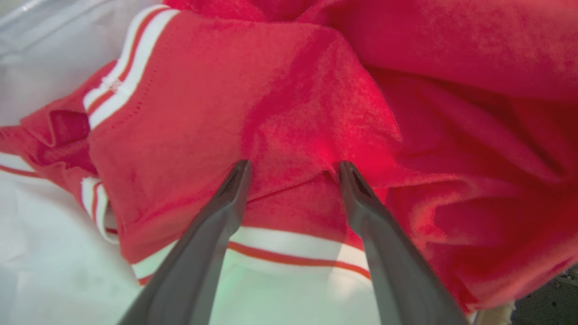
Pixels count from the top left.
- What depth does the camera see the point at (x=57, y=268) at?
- 11.1 centimeters
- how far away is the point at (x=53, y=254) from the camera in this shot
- 11.1 centimeters
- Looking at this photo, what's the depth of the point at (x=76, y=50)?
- 9.0 centimeters
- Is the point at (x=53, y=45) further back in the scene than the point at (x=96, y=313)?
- nope
